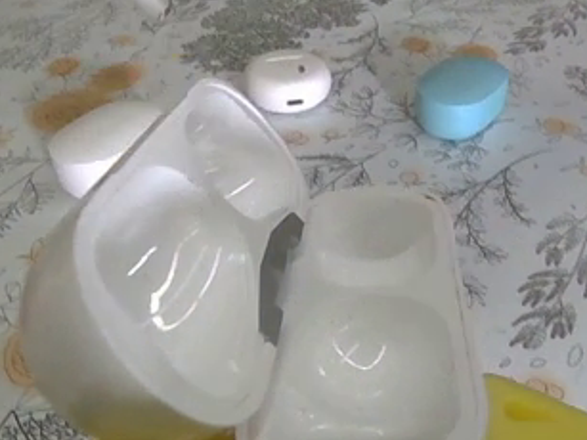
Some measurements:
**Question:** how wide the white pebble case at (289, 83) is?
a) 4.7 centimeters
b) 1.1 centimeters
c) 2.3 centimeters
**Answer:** a)

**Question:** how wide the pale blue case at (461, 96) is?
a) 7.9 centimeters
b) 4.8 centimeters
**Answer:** b)

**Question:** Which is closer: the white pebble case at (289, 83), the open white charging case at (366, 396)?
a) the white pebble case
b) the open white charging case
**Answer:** b)

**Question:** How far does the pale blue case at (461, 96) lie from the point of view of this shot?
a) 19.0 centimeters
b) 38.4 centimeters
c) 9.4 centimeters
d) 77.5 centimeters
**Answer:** b)

